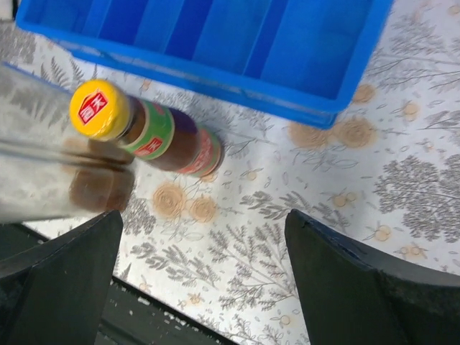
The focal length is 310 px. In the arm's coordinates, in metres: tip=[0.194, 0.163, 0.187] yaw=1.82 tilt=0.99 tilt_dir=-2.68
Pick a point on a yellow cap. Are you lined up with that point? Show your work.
Yellow cap: at (100, 107)
Where the gripper would land if lowered vertically: (258, 207)
Error right in the picture ≈ -0.054 m
Error up in the picture ≈ 0.055 m
Picture right, in the arm's axes = (cos(yaw), sin(yaw)) = (cos(1.82), sin(1.82)) = (-0.247, 0.969)
Picture up, in the arm's axes = (-sin(yaw), cos(yaw)) = (-0.969, -0.247)
Move = error right × picture right + error up × picture up = -0.054 × (-0.247, 0.969) + 0.055 × (-0.969, -0.247) = (-0.040, -0.066) m
New position = tip + move = (0.194, 0.163) + (-0.040, -0.066) = (0.154, 0.097) m
Distance to move = √((-0.040)² + (-0.066)²) = 0.077 m
Lined up (within 0.02 m)? 0.077 ≥ 0.02, so no
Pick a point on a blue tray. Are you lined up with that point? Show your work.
Blue tray: at (269, 54)
Where the gripper would land if lowered vertically: (258, 207)
Error right in the picture ≈ 0.015 m
Error up in the picture ≈ 0.160 m
Picture right, in the arm's axes = (cos(yaw), sin(yaw)) = (cos(1.82), sin(1.82)) = (-0.247, 0.969)
Picture up, in the arm's axes = (-sin(yaw), cos(yaw)) = (-0.969, -0.247)
Move = error right × picture right + error up × picture up = 0.015 × (-0.247, 0.969) + 0.160 × (-0.969, -0.247) = (-0.159, -0.025) m
New position = tip + move = (0.194, 0.163) + (-0.159, -0.025) = (0.035, 0.138) m
Distance to move = √((-0.159)² + (-0.025)²) = 0.161 m
Lined up (within 0.02 m)? 0.161 ≥ 0.02, so no
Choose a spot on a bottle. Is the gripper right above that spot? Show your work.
Bottle: at (157, 133)
Where the gripper would land if lowered vertically: (258, 207)
Error right in the picture ≈ -0.044 m
Error up in the picture ≈ 0.050 m
Picture right, in the arm's axes = (cos(yaw), sin(yaw)) = (cos(1.82), sin(1.82)) = (-0.247, 0.969)
Picture up, in the arm's axes = (-sin(yaw), cos(yaw)) = (-0.969, -0.247)
Move = error right × picture right + error up × picture up = -0.044 × (-0.247, 0.969) + 0.050 × (-0.969, -0.247) = (-0.038, -0.055) m
New position = tip + move = (0.194, 0.163) + (-0.038, -0.055) = (0.156, 0.108) m
Distance to move = √((-0.038)² + (-0.055)²) = 0.067 m
Lined up (within 0.02 m)? 0.067 ≥ 0.02, so no
